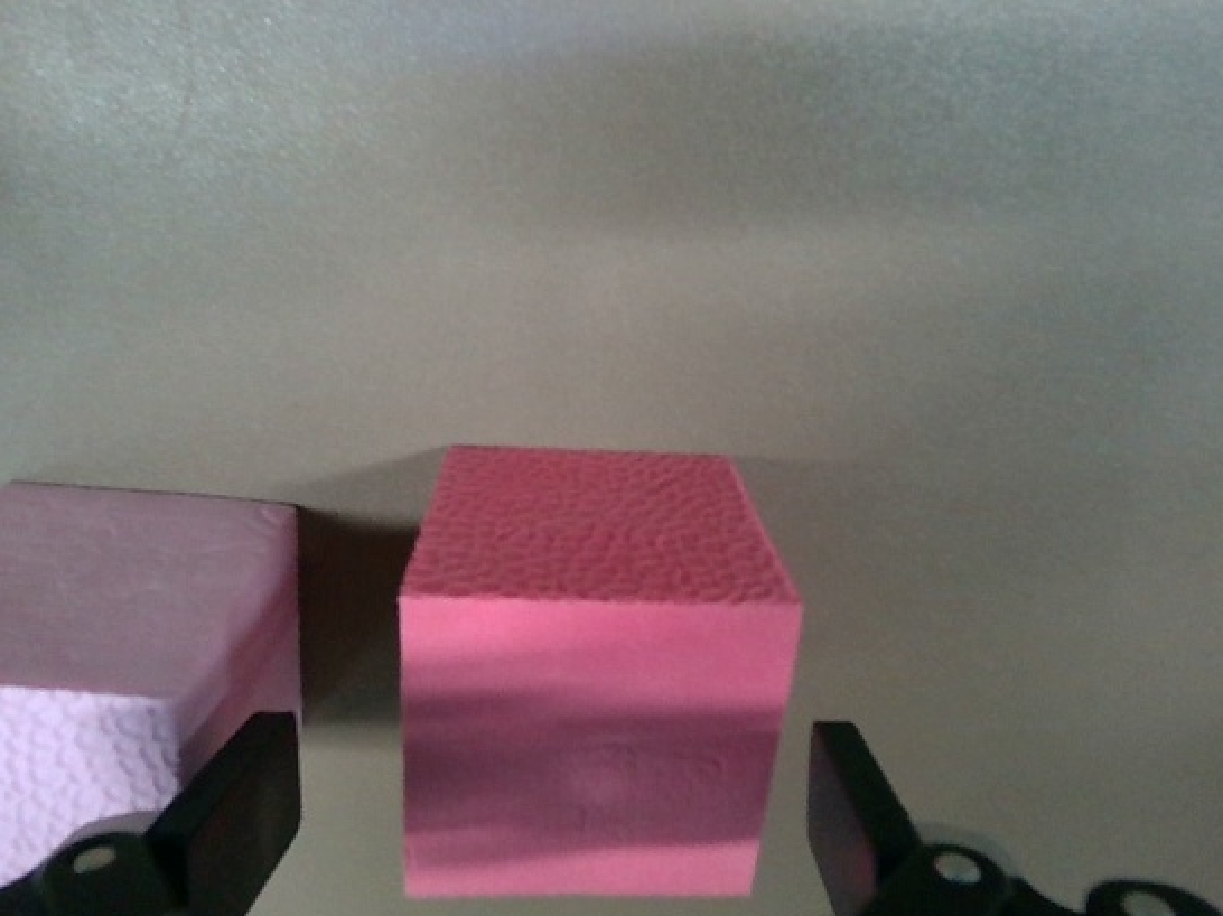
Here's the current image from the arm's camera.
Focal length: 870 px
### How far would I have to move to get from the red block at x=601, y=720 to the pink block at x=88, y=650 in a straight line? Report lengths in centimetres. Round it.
8

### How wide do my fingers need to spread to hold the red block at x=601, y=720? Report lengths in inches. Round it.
2

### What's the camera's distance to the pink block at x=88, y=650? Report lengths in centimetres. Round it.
13

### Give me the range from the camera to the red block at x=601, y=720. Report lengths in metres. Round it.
0.13

